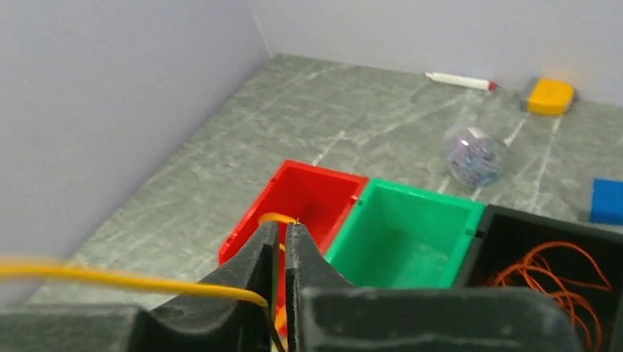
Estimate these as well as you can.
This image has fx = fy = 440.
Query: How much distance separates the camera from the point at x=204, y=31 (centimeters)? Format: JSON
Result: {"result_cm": 78.6}
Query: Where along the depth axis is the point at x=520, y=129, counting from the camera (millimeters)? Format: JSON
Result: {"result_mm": 546}
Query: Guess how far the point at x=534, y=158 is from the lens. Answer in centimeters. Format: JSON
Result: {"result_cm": 51.2}
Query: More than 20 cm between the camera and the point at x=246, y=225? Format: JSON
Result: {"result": true}
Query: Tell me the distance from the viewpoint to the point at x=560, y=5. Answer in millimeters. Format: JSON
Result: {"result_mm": 485}
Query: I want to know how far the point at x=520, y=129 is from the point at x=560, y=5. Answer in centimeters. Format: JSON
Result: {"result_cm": 14.4}
